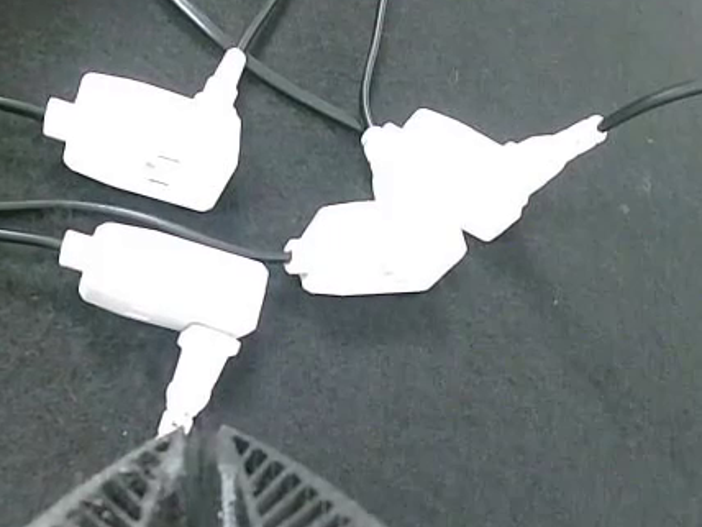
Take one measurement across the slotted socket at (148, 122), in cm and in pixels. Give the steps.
Actual size ≈ 5.5 cm
Edge pixels: (45, 115), (240, 130)
Apparent size = √((240 − 45)² + (130 − 115)²) = 196 px
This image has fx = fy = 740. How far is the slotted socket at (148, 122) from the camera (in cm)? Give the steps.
Distance from the camera = focal length × actual size ÷ apparent size = 740 × 5.5 ÷ 196 = 20.8 cm
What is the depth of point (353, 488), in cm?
22.5
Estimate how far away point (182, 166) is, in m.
0.212
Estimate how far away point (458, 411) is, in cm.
24.7
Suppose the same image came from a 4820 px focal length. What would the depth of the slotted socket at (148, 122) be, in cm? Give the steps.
Distance from the camera = focal length × actual size ÷ apparent size = 4820 × 5.5 ÷ 196 = 135.3 cm
